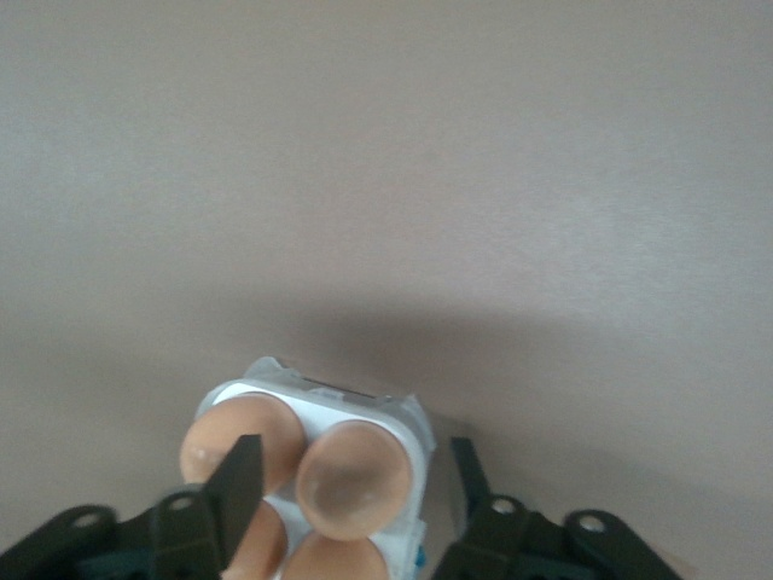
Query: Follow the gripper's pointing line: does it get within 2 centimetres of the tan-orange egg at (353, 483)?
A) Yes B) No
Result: A
